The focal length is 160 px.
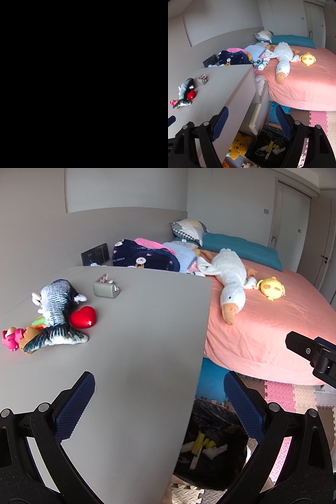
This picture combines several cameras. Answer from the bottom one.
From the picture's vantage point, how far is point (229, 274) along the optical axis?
90.0cm

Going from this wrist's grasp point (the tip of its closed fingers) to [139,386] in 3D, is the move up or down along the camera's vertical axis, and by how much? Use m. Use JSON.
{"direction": "down", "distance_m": 0.027}

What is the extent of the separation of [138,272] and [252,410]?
424mm

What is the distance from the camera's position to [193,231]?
4.928ft

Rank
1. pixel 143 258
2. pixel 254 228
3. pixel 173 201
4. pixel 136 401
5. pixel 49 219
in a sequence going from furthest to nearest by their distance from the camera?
1. pixel 254 228
2. pixel 173 201
3. pixel 143 258
4. pixel 49 219
5. pixel 136 401

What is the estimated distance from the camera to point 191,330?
0.251m

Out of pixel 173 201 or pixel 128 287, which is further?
pixel 173 201

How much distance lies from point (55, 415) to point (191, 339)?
0.670ft

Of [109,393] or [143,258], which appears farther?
[143,258]

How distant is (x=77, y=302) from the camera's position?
263 mm

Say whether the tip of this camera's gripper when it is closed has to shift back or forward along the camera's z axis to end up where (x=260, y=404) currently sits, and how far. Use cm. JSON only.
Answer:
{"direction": "back", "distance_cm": 6.1}

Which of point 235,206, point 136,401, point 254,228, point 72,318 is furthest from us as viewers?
point 254,228

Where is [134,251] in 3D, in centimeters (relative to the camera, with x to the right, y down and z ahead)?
(-13.8, -35.8, 60.4)

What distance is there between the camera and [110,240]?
2.108ft

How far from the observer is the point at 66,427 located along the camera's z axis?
0.061m

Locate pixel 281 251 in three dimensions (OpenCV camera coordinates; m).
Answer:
(2.955, -2.138, 2.874)

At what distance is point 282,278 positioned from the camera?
4.237 ft

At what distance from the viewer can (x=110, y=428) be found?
13.8cm

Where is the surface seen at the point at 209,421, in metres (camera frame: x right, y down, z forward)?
(0.219, 0.441, 0.724)

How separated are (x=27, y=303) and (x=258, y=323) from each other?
98.1 cm

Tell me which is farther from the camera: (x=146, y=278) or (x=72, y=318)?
(x=146, y=278)

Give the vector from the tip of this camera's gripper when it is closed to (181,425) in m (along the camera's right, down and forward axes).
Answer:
(0.021, 0.061, 0.016)

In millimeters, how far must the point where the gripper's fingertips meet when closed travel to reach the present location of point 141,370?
70

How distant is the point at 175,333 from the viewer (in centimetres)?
24.5

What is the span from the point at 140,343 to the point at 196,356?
0.080 meters

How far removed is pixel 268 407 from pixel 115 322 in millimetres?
246

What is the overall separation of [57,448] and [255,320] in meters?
0.891
